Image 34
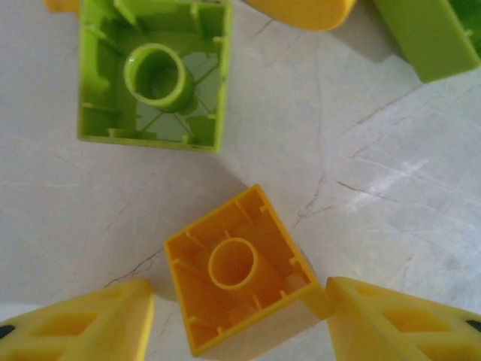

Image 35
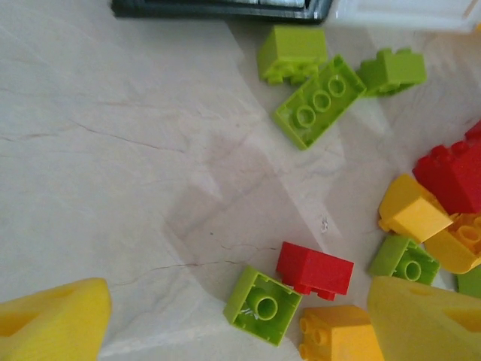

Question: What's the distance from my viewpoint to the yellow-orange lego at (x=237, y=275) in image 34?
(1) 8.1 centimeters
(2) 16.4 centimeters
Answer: 1

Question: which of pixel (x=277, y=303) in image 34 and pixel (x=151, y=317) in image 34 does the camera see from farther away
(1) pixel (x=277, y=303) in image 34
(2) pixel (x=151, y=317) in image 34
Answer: 2

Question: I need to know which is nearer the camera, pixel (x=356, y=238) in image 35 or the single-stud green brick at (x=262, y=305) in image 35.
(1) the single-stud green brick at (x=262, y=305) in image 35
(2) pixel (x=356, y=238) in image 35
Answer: 1

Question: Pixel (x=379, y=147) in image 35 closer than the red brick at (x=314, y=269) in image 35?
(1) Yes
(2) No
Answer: 2

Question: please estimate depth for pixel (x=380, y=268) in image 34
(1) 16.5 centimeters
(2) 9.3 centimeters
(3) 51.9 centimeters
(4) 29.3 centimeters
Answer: 2

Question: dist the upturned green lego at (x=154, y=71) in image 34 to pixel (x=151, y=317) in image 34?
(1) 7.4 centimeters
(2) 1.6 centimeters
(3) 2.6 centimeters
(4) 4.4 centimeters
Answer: 1

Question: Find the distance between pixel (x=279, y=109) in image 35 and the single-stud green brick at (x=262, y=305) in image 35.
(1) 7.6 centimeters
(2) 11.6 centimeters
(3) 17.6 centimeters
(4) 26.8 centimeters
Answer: 2

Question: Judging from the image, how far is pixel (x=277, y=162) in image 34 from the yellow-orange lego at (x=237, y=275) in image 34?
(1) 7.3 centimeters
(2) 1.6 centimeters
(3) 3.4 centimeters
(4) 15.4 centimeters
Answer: 3

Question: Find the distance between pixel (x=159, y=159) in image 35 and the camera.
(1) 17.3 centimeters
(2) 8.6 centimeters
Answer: 1

